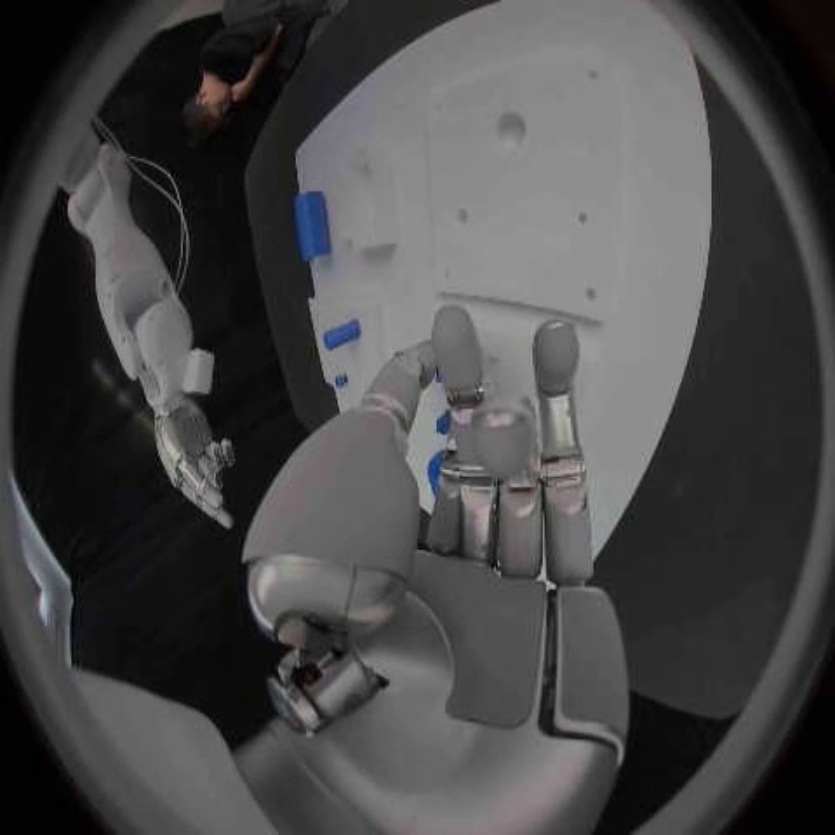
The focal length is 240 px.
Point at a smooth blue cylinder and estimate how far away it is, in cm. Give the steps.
Position in the image: (312, 209)
Endpoints: (308, 192), (315, 256)
Size in the image = √((315 - 308)² + (256 - 192)²) = 64 px
True size ≈ 5.6 cm
Depth = focal length · true size / size in the image = 240 · 5.6 / 64 = 21.0 cm
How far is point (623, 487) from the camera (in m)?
0.128
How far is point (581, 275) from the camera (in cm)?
9.5
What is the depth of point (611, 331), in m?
0.101
